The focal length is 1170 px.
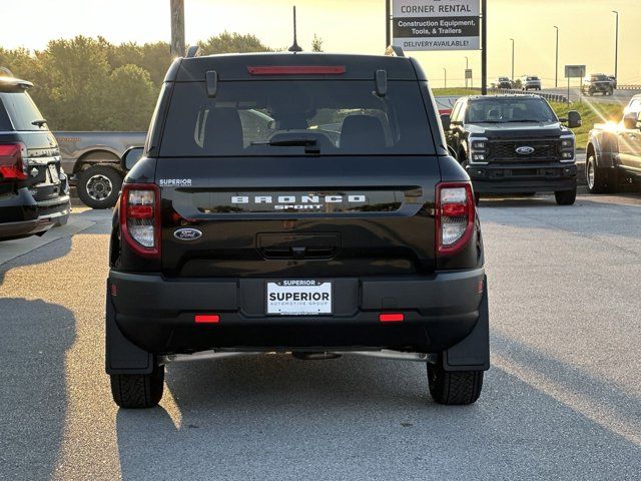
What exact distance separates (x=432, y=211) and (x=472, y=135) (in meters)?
15.0

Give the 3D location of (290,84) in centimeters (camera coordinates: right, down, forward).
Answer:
(-15, -79, 595)

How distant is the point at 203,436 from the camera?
5.59 metres

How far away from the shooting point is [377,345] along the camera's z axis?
5.68 meters

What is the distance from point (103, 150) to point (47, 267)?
8.58 meters

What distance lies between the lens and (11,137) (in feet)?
36.2

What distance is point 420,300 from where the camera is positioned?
5578 millimetres

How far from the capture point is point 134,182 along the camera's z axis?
18.2ft

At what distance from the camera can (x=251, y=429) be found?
571 cm

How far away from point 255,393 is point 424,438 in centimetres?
133

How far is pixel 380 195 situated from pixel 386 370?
6.26 feet

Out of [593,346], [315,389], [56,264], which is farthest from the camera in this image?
[56,264]

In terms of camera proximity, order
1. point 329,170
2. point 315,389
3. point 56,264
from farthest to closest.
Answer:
point 56,264 > point 315,389 > point 329,170

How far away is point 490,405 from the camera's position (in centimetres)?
619

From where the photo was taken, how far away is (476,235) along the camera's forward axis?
577 cm

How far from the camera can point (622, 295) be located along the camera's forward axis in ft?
33.2

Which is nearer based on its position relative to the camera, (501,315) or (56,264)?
(501,315)

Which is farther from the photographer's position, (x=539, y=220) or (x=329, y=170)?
(x=539, y=220)

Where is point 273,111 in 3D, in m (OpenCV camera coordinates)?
(-0.24, -0.66, 6.00)

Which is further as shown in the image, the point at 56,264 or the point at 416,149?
the point at 56,264

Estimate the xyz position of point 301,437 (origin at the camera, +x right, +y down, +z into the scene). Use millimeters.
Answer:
(-88, 930, 5547)

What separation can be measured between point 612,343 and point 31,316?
448cm

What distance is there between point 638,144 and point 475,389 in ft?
51.1
